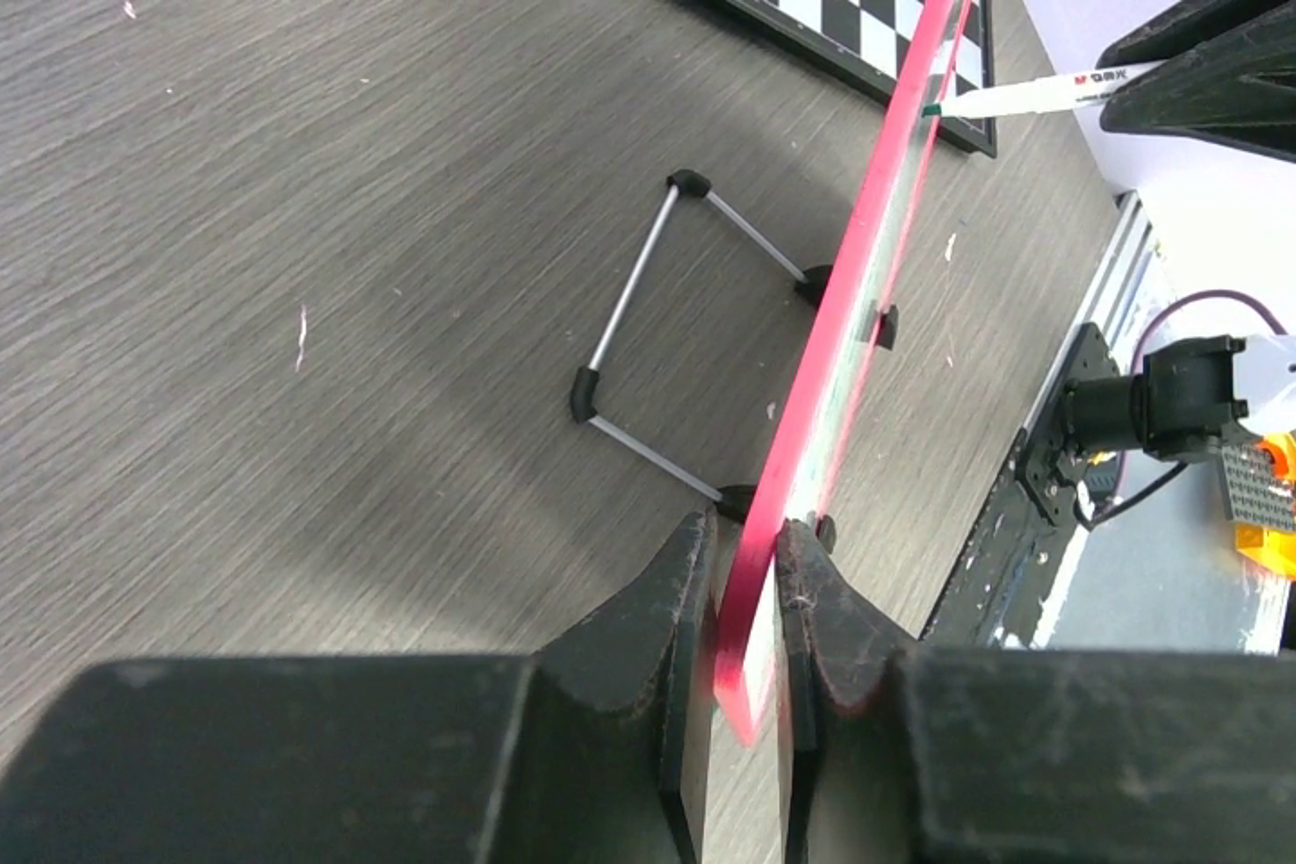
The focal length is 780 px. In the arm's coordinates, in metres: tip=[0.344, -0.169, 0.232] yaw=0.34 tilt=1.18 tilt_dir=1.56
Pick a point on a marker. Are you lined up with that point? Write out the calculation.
Marker: pixel (1086, 89)
Going straight down, the gripper lands at: (407, 555)
Offset right in the image ≈ 0.117 m
Offset up in the image ≈ 0.136 m
Image right, in the arm's axes = (cos(yaw), sin(yaw)) = (cos(0.34), sin(0.34)) = (0.943, 0.333)
Image up, in the arm's axes = (-sin(yaw), cos(yaw)) = (-0.333, 0.943)
Move = offset right · image right + offset up · image up = 0.117 · (0.943, 0.333) + 0.136 · (-0.333, 0.943) = (0.065, 0.167) m
Target = tip + move = (0.344, -0.169) + (0.065, 0.167) = (0.409, -0.002) m
Length of the move = √(0.065² + 0.167²) = 0.179 m
Lined up (within 0.02 m)? 0.179 ≥ 0.02, so no
